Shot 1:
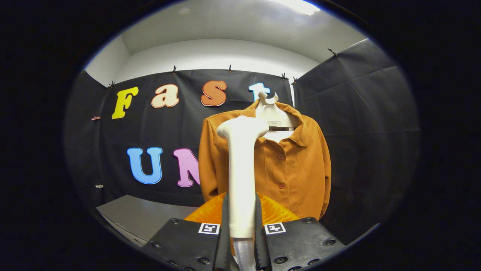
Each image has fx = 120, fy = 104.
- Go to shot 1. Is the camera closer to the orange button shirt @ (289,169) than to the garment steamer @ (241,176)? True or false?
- False
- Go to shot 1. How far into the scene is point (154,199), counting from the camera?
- Around 0.618 metres
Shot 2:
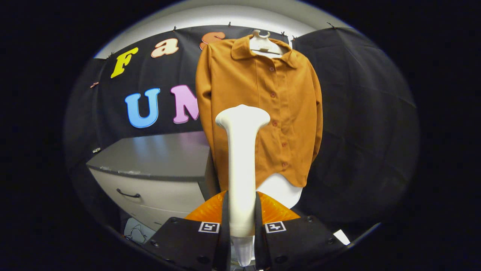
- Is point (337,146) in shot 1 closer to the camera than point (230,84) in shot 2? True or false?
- False
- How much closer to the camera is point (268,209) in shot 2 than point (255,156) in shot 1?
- 0.227 metres
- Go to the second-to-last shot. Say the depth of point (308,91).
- Around 0.923 metres
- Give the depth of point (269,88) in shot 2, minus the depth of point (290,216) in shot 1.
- 0.253 metres
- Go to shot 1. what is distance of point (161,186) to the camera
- Around 0.663 metres
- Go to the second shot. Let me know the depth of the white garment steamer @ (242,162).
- Around 0.133 metres
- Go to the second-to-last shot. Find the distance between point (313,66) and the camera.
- Around 1.423 metres
